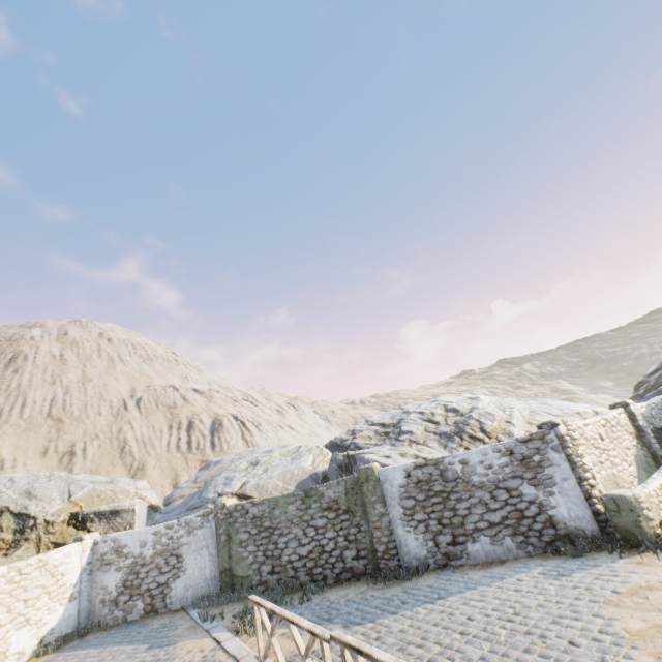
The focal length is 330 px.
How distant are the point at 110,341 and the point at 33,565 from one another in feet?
226

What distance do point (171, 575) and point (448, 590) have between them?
10.5 metres

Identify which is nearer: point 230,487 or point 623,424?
point 623,424

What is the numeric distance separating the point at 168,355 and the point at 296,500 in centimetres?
7562

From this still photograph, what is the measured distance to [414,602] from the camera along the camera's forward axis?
26.5 feet

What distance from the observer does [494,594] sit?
7496 mm

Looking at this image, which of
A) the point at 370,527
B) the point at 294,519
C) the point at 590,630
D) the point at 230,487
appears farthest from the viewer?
the point at 230,487

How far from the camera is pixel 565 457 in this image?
31.0 ft

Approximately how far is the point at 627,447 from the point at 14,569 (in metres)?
21.7

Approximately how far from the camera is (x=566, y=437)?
9.59m

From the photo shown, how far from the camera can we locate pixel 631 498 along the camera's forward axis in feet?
27.0

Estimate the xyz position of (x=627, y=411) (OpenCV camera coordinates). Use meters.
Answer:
(11.63, 3.14, 12.98)

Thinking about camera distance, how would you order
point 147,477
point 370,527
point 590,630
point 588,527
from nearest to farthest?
point 590,630
point 588,527
point 370,527
point 147,477

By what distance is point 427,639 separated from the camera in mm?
6379

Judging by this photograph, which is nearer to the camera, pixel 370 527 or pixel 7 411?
pixel 370 527

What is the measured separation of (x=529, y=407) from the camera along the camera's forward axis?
2247 cm

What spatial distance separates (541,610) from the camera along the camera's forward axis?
21.0ft

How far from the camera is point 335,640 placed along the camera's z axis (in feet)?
15.1

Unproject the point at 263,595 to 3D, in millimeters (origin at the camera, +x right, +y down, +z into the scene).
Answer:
(-2344, 9145, 11453)

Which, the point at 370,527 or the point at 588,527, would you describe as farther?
the point at 370,527

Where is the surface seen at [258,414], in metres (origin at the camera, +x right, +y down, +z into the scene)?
(-12.22, 13.95, 55.47)

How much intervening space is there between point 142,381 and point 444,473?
6183cm

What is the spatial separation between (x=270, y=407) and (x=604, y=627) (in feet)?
239
